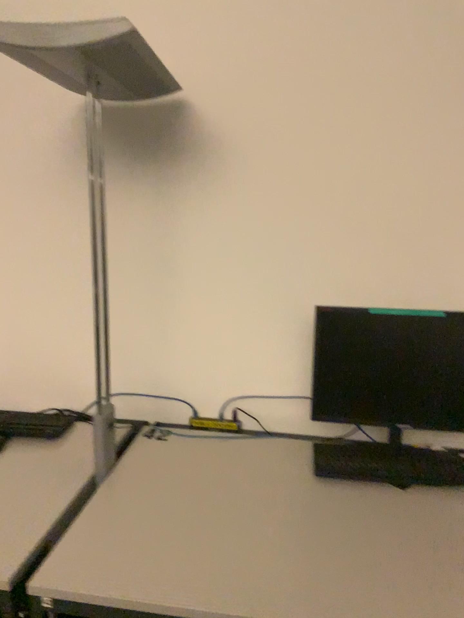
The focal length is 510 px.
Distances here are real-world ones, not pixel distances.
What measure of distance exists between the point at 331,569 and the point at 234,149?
1.28 metres

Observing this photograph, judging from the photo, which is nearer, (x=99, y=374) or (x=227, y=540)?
(x=227, y=540)

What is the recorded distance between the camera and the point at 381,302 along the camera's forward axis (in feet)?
5.78

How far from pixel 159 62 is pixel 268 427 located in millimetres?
1318

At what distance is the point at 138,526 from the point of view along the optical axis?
1.29 metres

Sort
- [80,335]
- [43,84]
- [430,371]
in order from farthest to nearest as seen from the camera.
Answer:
[80,335]
[43,84]
[430,371]

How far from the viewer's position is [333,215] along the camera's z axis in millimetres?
1733

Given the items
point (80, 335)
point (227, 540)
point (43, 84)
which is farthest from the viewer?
point (80, 335)

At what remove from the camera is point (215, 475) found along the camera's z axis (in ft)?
5.00

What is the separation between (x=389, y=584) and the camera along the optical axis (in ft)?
3.65

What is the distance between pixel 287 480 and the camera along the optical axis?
4.94 ft

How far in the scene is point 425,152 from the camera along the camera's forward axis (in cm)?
165

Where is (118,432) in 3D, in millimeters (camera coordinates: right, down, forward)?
(-405, 468, 1849)

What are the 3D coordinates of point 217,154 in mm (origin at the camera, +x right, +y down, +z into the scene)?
(-46, -504, 1750)

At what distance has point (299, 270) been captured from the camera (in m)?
1.79

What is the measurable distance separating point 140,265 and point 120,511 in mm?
865

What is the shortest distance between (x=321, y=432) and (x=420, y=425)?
0.40 m

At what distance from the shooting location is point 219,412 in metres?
1.94

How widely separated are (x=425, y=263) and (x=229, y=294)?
68 centimetres

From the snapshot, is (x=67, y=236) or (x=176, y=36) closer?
(x=176, y=36)

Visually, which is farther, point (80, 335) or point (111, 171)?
point (80, 335)

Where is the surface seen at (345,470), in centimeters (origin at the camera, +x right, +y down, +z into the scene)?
(34, 50, 153)

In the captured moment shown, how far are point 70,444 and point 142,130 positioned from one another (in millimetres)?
1087
